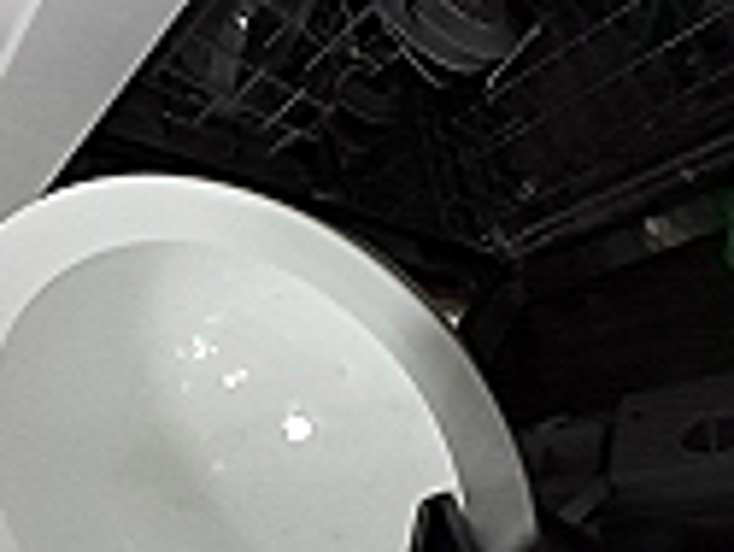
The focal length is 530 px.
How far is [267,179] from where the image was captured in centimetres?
47.6

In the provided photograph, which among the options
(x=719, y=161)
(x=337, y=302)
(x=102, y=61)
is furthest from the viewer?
(x=719, y=161)

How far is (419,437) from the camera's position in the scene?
13.0 centimetres

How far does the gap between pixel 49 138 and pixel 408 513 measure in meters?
0.208

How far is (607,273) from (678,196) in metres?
0.112

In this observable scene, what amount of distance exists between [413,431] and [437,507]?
0.084 ft

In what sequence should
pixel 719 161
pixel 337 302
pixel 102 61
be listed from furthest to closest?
pixel 719 161, pixel 102 61, pixel 337 302

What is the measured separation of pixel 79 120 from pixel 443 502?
207 millimetres

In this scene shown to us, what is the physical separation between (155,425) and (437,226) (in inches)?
20.44

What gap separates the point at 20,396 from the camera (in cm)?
15.7

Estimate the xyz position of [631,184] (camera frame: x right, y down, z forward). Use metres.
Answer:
(0.305, -0.105, 0.595)

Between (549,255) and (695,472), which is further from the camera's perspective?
(549,255)

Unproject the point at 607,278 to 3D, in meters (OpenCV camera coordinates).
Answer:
(0.258, 0.003, 0.555)

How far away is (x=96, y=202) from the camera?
0.132m

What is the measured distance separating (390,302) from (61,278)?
0.090 meters

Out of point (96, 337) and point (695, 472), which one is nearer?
point (96, 337)

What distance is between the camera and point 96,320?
15.4 centimetres

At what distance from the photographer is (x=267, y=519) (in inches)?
6.30

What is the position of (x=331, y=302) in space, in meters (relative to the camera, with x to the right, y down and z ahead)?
(-0.009, 0.007, 0.132)

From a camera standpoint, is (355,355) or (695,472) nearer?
(355,355)

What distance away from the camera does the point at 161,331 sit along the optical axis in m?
0.157

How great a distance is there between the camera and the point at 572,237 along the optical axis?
2.101 feet

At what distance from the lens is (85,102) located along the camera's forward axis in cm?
21.4
